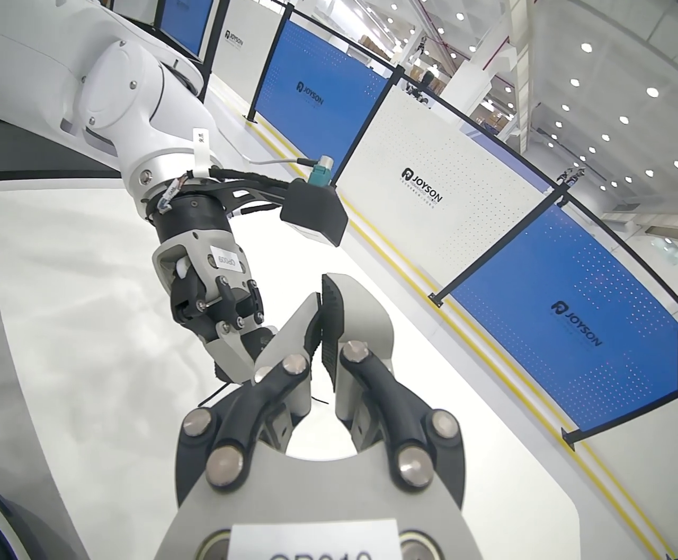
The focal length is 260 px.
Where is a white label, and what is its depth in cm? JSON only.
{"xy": [345, 539], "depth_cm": 4.7}
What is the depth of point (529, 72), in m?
3.99
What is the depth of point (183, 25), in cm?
240.2
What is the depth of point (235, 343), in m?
0.18
